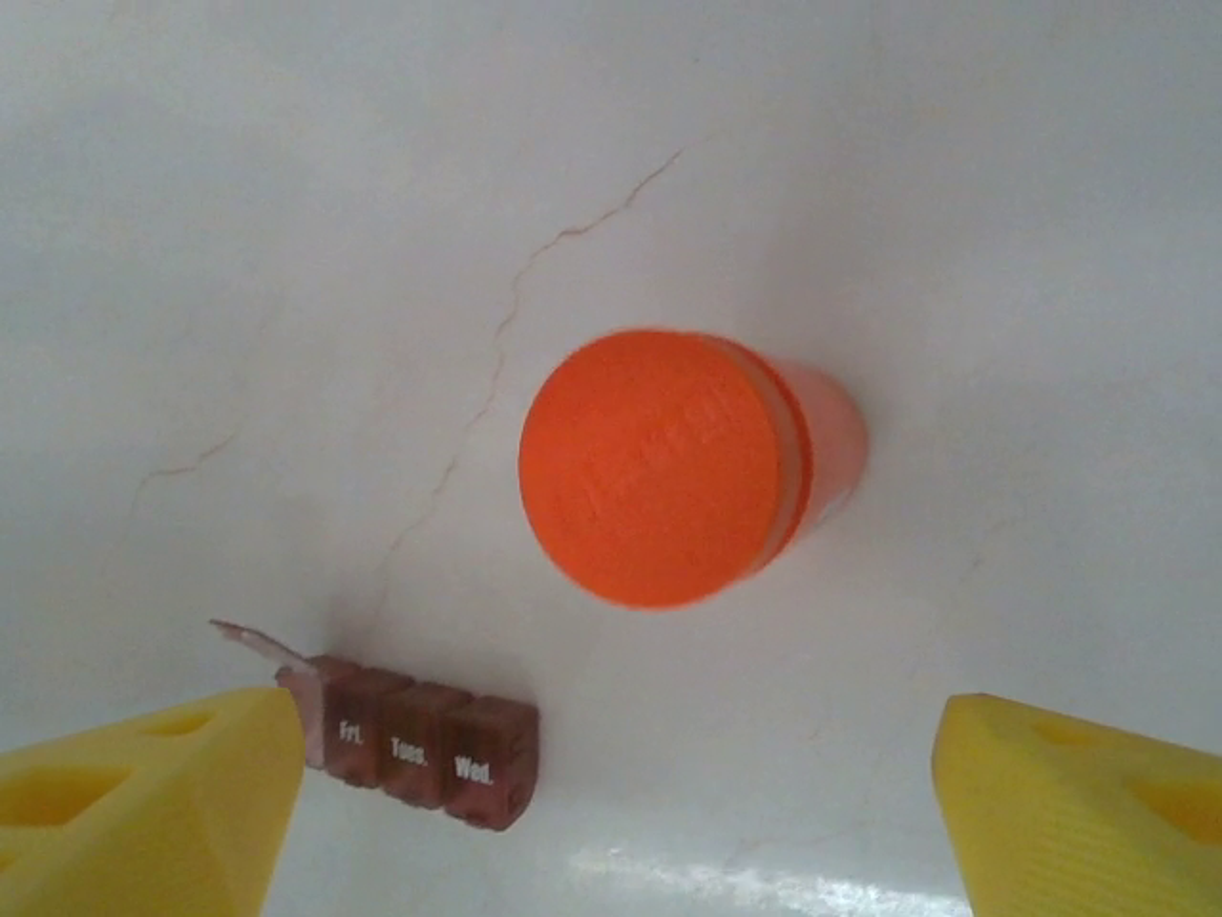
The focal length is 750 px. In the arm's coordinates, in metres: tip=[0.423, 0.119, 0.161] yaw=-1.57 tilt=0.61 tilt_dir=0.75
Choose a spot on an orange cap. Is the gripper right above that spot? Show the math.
Orange cap: pixel (663, 457)
Going straight down, the gripper lands at: (822, 555)
Offset right in the picture ~ -0.008 m
Offset up in the picture ~ 0.032 m
Picture right, in the arm's axes = (cos(yaw), sin(yaw)) = (cos(-1.57), sin(-1.57)) = (0.001, -1.000)
Picture up, in the arm's axes = (-sin(yaw), cos(yaw)) = (1.000, 0.001)
Move = offset right * picture right + offset up * picture up = -0.008 * (0.001, -1.000) + 0.032 * (1.000, 0.001) = (0.032, 0.008) m
Goal = tip + move = (0.423, 0.119) + (0.032, 0.008) = (0.455, 0.127) m
Distance to move = sqrt(0.032**2 + 0.008**2) = 0.033 m
Lined up (within 0.02 m)? 0.033 >= 0.02, so no
